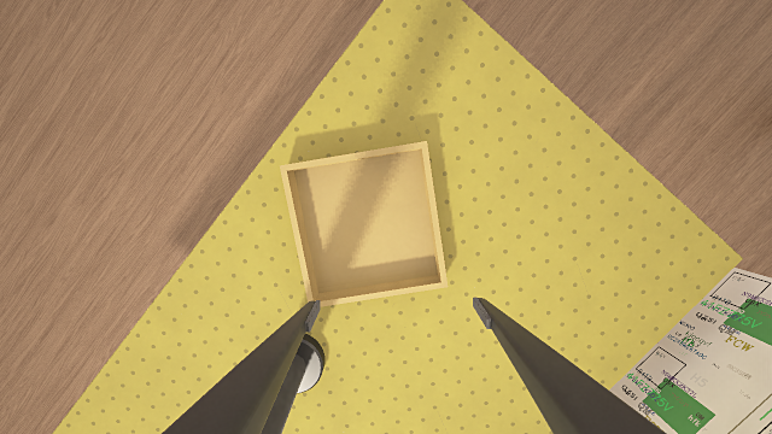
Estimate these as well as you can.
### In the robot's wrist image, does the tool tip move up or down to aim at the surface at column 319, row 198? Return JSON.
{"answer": "up"}

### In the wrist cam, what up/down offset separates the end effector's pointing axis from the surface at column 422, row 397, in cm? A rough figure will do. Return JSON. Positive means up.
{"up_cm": -29}

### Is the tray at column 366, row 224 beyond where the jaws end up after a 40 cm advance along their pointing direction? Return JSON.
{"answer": false}

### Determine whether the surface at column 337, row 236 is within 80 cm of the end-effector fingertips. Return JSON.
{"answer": true}

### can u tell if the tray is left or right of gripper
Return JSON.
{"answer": "left"}

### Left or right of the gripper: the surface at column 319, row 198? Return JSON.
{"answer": "left"}

